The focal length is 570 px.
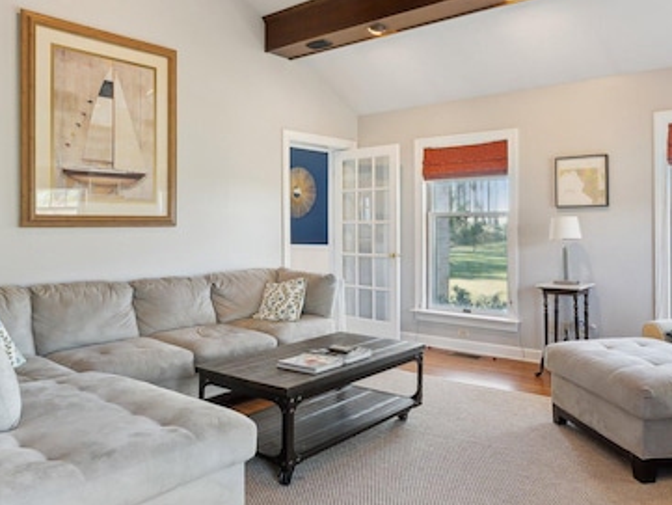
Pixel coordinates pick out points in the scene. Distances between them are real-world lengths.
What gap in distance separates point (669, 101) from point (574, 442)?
2836 millimetres

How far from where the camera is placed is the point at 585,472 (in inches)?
107

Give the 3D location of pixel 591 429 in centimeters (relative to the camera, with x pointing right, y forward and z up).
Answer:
(140, 306, -97)

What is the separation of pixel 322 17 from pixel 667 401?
375 centimetres

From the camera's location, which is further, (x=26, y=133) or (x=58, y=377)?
(x=26, y=133)

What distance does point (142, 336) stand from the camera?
12.9 feet

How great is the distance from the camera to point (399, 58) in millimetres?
5216

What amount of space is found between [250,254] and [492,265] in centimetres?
228

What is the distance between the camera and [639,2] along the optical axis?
381 cm

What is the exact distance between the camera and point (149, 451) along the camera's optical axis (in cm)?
191

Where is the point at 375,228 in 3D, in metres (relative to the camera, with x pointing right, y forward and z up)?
(0.42, 5.83, 0.25)

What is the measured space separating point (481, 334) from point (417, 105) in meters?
2.38

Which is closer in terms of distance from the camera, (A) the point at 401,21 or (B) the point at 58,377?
(B) the point at 58,377

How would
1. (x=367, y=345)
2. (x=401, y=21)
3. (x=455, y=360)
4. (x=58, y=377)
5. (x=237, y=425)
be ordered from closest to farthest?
(x=237, y=425) < (x=58, y=377) < (x=367, y=345) < (x=401, y=21) < (x=455, y=360)

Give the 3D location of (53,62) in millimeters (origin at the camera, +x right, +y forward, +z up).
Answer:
(-1831, 3766, 1240)

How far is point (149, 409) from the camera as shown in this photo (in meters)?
2.27

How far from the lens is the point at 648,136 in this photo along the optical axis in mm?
4376

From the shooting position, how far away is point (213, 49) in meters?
4.74

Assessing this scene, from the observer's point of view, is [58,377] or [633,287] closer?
[58,377]

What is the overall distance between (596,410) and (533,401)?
0.93m

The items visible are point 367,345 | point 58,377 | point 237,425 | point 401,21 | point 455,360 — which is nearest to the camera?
point 237,425

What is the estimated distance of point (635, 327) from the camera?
4.46 meters

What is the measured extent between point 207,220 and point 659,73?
3828mm
